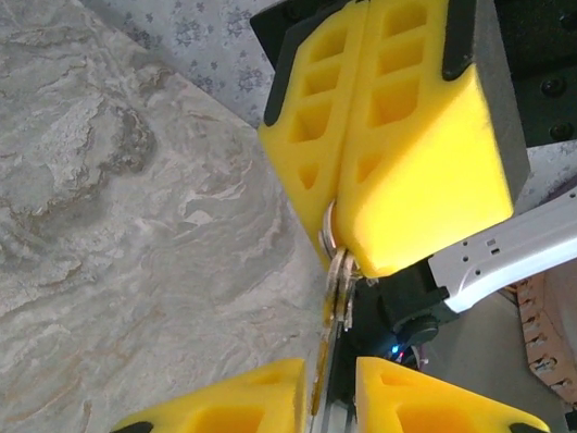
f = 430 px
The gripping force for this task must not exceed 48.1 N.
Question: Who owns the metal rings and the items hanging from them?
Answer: The photo does not show who owns them, so this cannot be determined.

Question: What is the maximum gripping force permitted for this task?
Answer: 48.1 N

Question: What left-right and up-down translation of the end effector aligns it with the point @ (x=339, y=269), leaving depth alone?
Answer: 0.1 cm right; 3.0 cm up.

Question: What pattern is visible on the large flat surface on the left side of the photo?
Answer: The surface has a marble-like pattern of irregular, swirling veins.

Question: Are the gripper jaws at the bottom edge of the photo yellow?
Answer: Yes, the jaws at the bottom edge are yellow.

